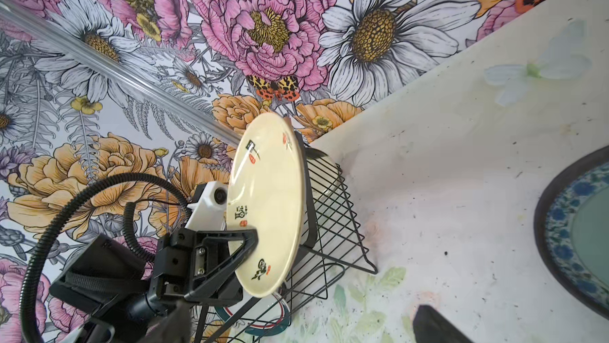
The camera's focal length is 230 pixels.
Tell me the sideways offset of the cream plate at (267, 176) relative to the end effector. Write numbers in words.
left thirty-two millimetres
Please find the distance between the blue-flowered plate at (571, 248) and the gripper's fingertips. Write numbers in words.
two hundred sixty-three millimetres
gripper pushed 300 millimetres where it points... still short of the cream plate at (267, 176)? Return a boolean.
false
